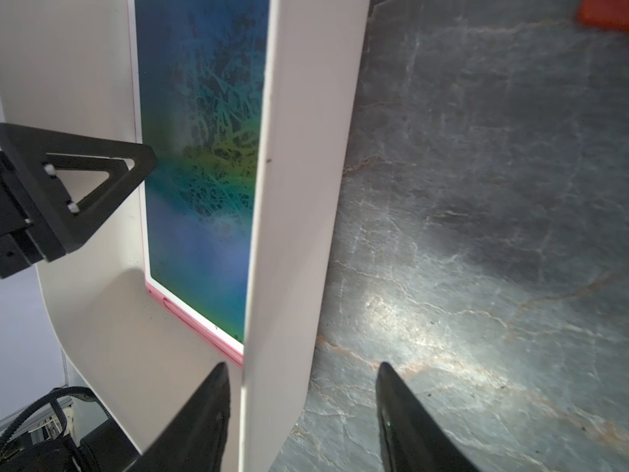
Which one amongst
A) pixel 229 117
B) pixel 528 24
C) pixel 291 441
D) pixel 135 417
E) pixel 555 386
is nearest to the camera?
pixel 528 24

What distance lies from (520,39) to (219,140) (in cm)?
15.9

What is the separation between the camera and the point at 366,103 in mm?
130

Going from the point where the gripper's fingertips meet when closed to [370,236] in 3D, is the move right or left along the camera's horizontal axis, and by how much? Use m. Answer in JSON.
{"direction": "right", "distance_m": 0.035}

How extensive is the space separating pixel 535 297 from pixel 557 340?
0.059 feet

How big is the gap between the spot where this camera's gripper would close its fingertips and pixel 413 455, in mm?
39

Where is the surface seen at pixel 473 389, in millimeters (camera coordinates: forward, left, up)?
(136, -78, -70)

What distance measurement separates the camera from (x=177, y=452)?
6.2 centimetres

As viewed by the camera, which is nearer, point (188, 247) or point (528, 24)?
point (528, 24)

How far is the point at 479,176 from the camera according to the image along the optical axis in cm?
11.5

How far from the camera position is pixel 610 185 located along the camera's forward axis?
0.320 feet

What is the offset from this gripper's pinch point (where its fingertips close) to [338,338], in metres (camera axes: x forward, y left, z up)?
(0.074, -0.020, -0.012)

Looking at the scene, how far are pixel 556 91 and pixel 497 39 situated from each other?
0.03 m

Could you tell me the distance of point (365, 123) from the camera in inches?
5.22

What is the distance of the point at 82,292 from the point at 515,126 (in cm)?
34.2

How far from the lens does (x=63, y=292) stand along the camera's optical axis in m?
0.23

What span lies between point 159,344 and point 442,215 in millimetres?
242

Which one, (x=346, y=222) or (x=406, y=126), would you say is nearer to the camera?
(x=406, y=126)

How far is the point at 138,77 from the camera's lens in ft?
0.67

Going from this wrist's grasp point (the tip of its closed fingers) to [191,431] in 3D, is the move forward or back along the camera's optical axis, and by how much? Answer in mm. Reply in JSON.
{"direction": "back", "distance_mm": 29}

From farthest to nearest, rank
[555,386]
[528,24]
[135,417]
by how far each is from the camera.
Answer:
1. [135,417]
2. [555,386]
3. [528,24]

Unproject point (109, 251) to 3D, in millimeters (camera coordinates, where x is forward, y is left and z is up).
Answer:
(252, 205, -14)

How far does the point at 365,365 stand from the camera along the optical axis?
0.540ft

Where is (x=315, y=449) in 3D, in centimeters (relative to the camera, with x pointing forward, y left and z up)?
(20.4, 0.0, -15.0)

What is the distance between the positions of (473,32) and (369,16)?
0.147 ft

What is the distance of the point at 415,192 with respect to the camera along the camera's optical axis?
0.422 feet
